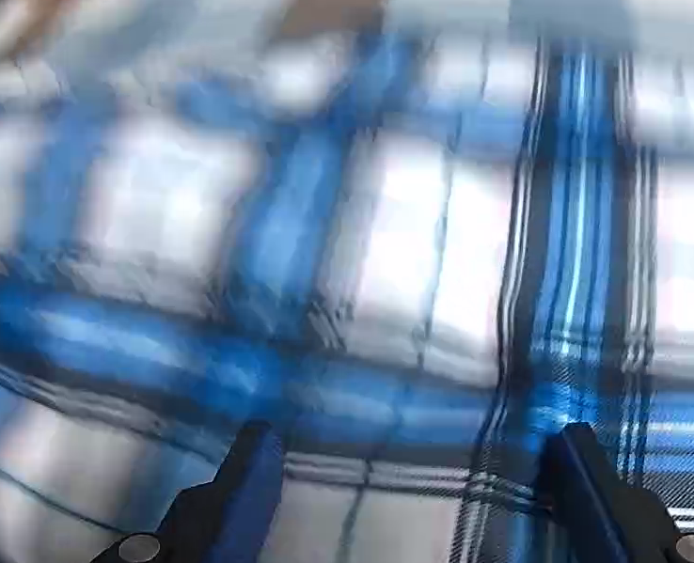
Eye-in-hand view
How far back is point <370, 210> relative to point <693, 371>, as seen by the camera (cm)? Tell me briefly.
Roughly 4 centimetres.
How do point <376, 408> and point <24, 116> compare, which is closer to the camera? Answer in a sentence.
Point <376, 408> is closer to the camera.
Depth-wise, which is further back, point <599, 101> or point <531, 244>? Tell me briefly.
Probably point <599, 101>.
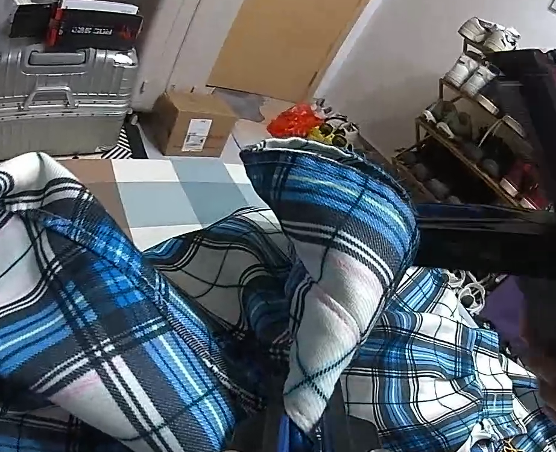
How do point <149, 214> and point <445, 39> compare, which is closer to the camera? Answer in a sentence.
Point <149, 214> is closer to the camera.
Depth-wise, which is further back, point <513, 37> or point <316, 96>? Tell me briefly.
Probably point <316, 96>.
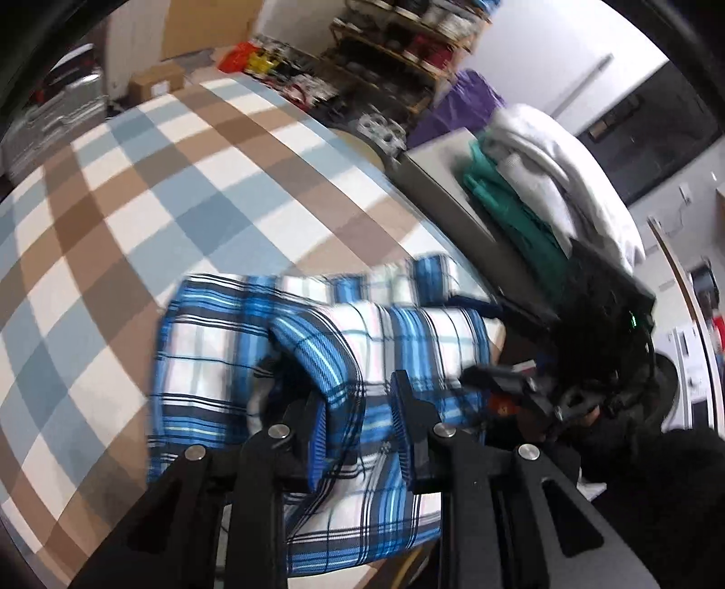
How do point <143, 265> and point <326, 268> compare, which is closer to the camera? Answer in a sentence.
Point <143, 265> is closer to the camera.
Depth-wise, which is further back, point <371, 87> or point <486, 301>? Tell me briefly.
Probably point <371, 87>.
